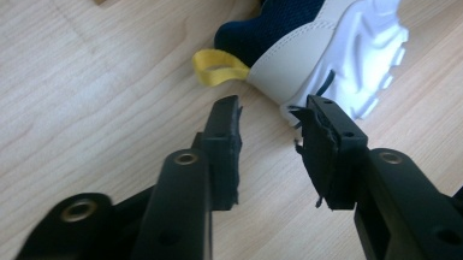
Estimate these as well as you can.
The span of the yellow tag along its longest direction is 0.03 m.
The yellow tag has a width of 0.02 m.
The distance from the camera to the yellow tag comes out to 0.17 m.
